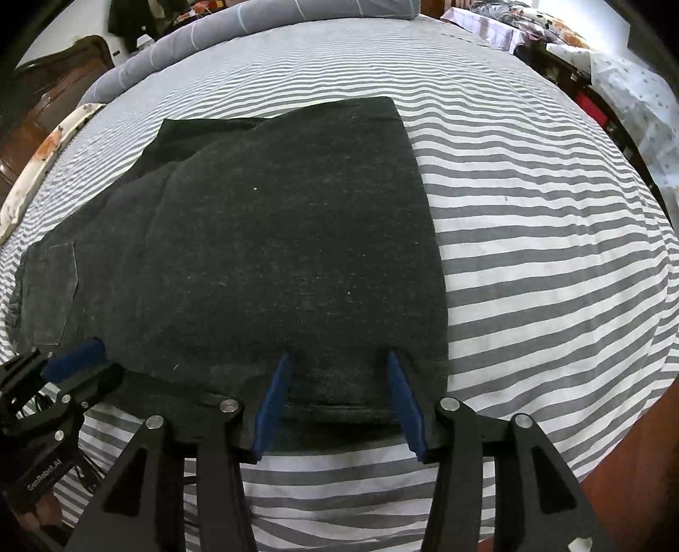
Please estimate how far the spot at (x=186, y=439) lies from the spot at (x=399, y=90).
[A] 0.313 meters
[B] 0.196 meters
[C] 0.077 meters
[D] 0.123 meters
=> A
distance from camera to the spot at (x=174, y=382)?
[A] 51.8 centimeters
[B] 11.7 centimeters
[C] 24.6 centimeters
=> B
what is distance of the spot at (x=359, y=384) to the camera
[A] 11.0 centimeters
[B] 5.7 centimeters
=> A
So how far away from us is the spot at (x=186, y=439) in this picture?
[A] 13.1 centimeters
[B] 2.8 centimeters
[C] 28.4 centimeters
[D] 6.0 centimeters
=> D
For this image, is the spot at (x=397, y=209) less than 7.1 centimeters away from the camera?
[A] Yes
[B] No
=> B
